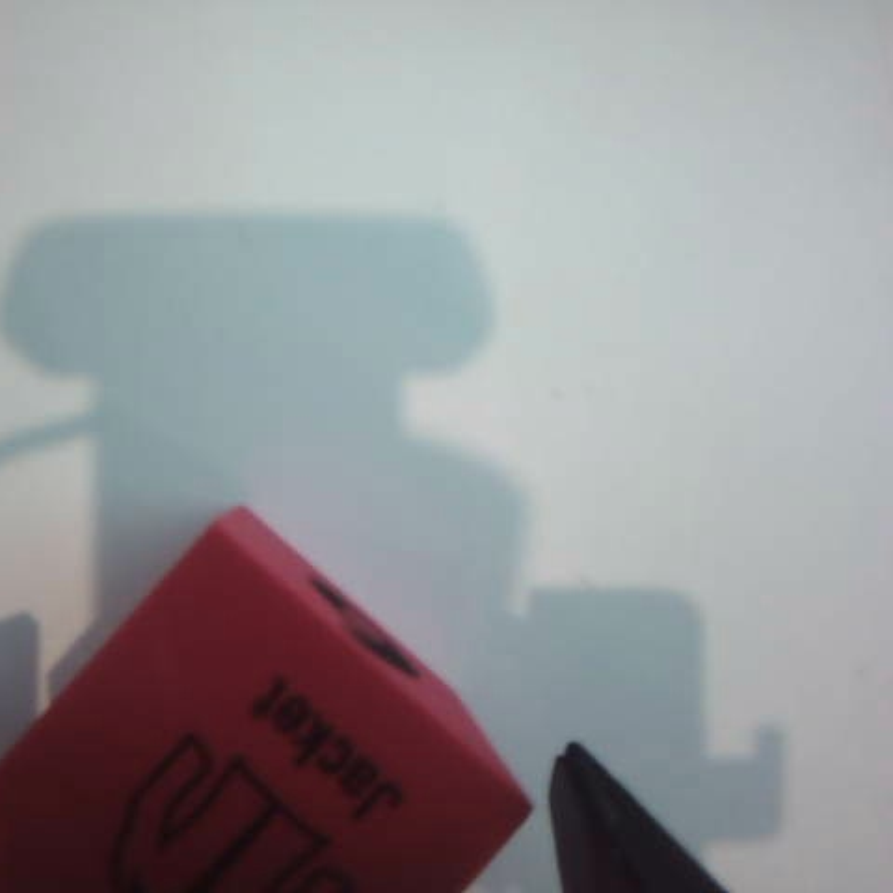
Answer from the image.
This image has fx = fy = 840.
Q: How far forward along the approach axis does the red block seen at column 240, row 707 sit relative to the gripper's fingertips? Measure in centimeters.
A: 0.5
